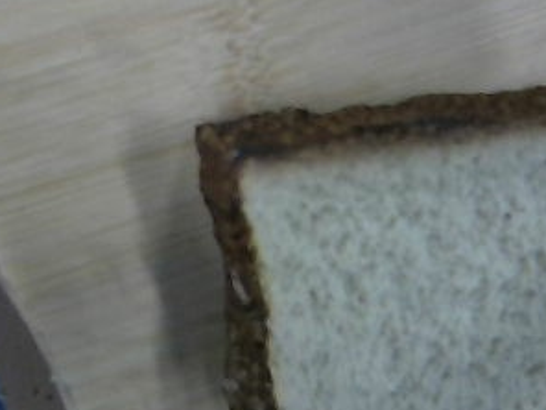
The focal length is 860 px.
How far into the scene is pixel (240, 168), counting from the camera?
A: 6.0 centimetres B: 13.0 centimetres C: 2.8 centimetres D: 1.3 centimetres
B
Let me check the distance from pixel (238, 84) to pixel (307, 108).
1.3 centimetres
What's the camera depth reading for pixel (273, 233)?
A: 25.8 centimetres B: 50.0 centimetres C: 13.3 centimetres D: 6.9 centimetres
C
Is pixel (469, 355) in front of pixel (87, 69), as seen from the camera?
A: Yes B: No
B
Pixel (463, 268) is how far from the camera?
A: 14.6 centimetres B: 27.1 centimetres
A
Find the distance between pixel (307, 108) and the camera.
A: 29.0 centimetres B: 58.9 centimetres C: 7.0 centimetres D: 14.3 centimetres
D
